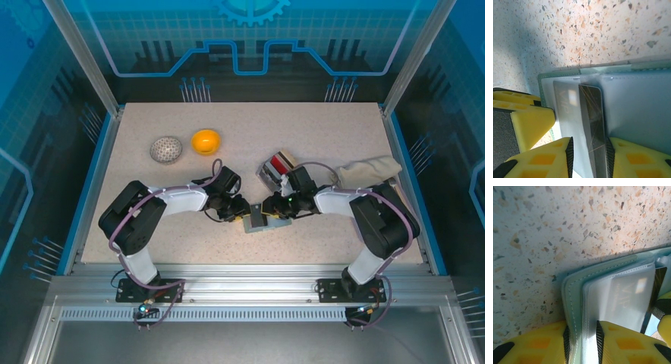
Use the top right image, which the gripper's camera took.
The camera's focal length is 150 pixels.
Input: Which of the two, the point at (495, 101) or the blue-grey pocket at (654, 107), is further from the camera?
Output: The point at (495, 101).
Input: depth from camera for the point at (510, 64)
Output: About 22.7 cm.
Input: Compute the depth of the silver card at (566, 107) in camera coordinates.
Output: About 12.5 cm.
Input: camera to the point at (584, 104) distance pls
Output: About 10.5 cm.
